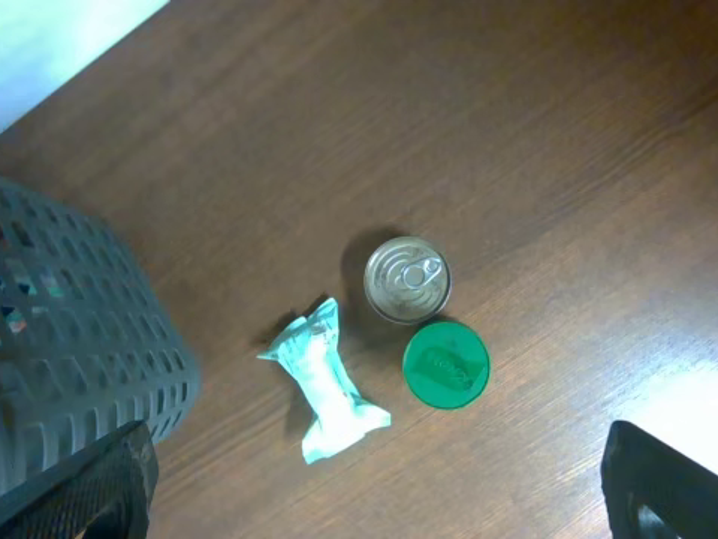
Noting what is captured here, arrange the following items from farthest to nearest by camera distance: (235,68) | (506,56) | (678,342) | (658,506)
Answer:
(235,68), (506,56), (678,342), (658,506)

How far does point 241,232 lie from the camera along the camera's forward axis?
484 millimetres

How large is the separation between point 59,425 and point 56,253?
0.510 feet

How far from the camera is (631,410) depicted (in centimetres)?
41.4

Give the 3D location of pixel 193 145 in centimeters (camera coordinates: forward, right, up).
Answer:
(49.9, -16.7, 12.5)

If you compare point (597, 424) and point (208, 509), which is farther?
point (208, 509)

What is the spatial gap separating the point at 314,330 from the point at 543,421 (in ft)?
0.721

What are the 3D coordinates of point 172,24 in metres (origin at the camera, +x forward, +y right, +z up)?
(0.514, -0.194, 0.257)

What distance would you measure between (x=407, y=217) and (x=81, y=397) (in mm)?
296

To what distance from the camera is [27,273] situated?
30.9cm

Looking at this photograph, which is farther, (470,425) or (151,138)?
(151,138)

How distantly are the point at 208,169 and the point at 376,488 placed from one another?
34.8 cm

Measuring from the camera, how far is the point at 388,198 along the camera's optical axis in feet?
1.519

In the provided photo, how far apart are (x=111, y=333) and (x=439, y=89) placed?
0.354 meters

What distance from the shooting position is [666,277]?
0.417m

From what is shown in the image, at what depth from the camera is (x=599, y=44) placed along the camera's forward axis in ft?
1.452

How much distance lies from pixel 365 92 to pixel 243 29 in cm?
14.7

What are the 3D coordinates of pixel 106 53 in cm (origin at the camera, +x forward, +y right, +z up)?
(52.3, -26.7, 23.0)

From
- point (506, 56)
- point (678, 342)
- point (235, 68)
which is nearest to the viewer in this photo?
point (678, 342)

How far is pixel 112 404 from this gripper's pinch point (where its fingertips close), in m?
0.271

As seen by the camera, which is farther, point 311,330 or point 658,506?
point 311,330

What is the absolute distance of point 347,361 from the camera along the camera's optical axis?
457mm

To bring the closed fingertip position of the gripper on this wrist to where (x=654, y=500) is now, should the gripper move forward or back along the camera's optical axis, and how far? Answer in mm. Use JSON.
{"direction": "back", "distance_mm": 20}

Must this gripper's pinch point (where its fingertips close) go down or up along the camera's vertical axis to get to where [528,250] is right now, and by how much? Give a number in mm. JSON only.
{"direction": "up", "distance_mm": 52}

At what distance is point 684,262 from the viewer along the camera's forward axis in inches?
16.37

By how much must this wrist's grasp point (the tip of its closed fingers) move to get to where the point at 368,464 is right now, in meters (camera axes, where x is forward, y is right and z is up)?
(0.352, 0.005, -0.145)

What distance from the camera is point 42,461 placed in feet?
0.773
